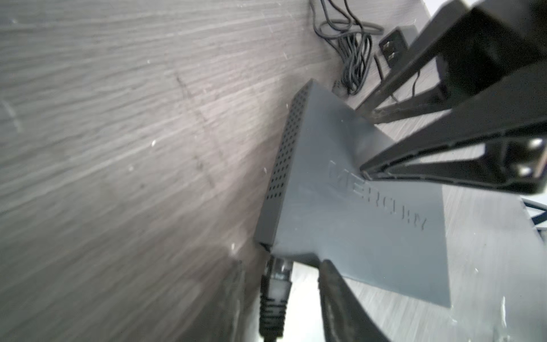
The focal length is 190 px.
| nearest to cam (the surface at <232, 56>|the surface at <104, 234>) | The surface at <104, 234> |
| dist the surface at <339, 87> to the plug @ <273, 290> | 161 mm |
| the surface at <232, 56> distance from the surface at <104, 234> | 114 mm |
| range the surface at <257, 191> to the surface at <144, 84> | 79 mm |
| the plug @ <273, 290> depth from viewpoint | 76 mm |
| the surface at <339, 87> camera range | 177 mm |
| further back: the surface at <141, 181> or the surface at <257, 191> | The surface at <257, 191> |
| viewer distance to the surface at <144, 84> | 97 mm |
